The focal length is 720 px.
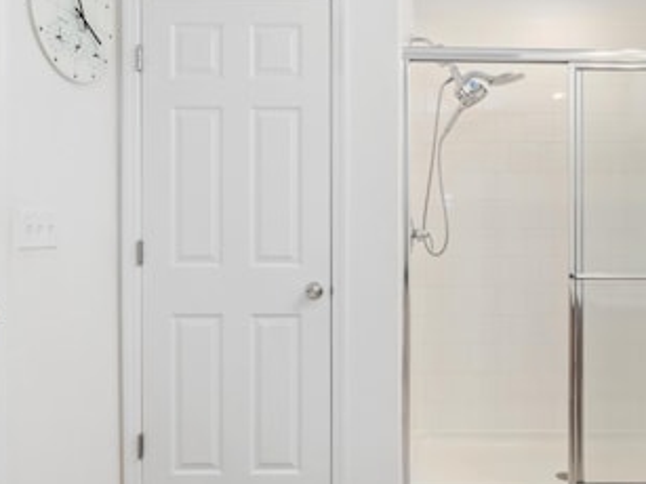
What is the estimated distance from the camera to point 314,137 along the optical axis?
2.76m

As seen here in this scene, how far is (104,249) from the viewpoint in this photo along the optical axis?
2.73 m

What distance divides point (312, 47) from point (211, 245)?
84 cm

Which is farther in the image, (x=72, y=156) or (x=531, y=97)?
(x=531, y=97)

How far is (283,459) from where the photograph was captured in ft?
9.07

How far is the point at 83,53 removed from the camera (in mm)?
2559

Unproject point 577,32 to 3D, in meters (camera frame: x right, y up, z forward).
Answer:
(1.38, 1.13, 3.75)

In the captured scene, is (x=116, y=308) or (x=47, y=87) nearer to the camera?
(x=47, y=87)

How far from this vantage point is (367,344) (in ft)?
9.02

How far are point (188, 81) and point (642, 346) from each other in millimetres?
2105

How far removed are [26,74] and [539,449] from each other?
2.39 metres

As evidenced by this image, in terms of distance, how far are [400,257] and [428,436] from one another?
31.8 inches

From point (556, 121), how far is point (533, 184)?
1.38 ft

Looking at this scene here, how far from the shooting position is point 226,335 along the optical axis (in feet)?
9.19

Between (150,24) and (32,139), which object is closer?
(32,139)

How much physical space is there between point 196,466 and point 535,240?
5.89 feet

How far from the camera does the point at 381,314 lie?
274 cm

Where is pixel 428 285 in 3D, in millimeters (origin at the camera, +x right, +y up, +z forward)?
(473, -192, 3150)

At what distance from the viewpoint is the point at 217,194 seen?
2806 millimetres

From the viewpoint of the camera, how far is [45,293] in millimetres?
2339

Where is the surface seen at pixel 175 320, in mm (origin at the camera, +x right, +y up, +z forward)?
(-553, -304, 2837)
